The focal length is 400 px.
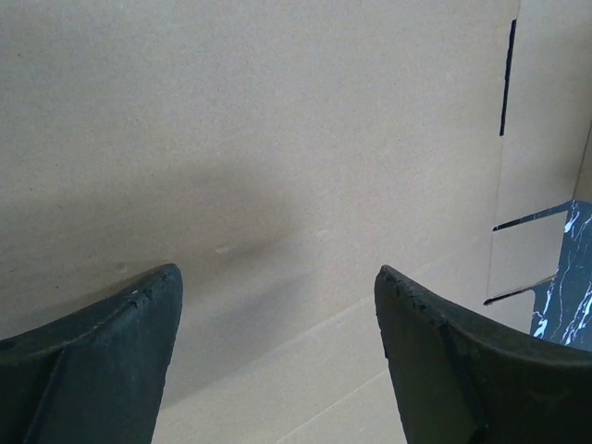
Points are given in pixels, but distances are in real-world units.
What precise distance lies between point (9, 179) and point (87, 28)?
0.05 metres

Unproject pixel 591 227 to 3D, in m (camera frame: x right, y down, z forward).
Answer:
(0.249, 0.004, 0.342)

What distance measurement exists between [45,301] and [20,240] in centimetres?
2.2

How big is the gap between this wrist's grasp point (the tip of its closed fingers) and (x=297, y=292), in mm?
38

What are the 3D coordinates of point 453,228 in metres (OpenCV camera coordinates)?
(0.091, 0.004, 0.235)

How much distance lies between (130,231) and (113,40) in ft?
0.20

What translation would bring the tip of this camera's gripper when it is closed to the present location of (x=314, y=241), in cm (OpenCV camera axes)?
(1.5, -1.0, 3.0)

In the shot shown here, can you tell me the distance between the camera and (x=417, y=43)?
0.18 metres

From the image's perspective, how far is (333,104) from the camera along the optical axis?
6.38 inches

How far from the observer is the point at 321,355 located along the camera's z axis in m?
0.21

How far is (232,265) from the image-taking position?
6.31 inches

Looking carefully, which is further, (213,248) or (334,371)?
(334,371)

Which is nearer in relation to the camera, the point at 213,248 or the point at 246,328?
the point at 213,248

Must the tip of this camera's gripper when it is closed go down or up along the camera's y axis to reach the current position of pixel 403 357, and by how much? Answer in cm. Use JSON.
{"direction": "down", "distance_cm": 2.0}

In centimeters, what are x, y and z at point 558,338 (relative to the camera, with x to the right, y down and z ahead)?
(25.3, 11.2, 38.9)

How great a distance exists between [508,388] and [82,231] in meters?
0.12

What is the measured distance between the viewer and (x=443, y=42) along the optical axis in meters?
0.18

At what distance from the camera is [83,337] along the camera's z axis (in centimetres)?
8.0

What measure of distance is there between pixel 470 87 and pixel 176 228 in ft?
0.53

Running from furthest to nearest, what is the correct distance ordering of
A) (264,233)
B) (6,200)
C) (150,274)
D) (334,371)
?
(334,371) > (264,233) > (150,274) > (6,200)

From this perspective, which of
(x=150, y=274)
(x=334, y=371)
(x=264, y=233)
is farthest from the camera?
(x=334, y=371)

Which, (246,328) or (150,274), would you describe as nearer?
(150,274)

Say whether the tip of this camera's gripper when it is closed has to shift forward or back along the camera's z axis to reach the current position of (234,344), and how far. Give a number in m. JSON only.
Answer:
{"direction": "forward", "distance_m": 0.024}

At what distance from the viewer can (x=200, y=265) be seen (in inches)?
6.00

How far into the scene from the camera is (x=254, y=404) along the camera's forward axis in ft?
0.63

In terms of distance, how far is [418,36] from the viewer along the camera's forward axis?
0.17 meters

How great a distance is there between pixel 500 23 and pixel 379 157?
0.10 m
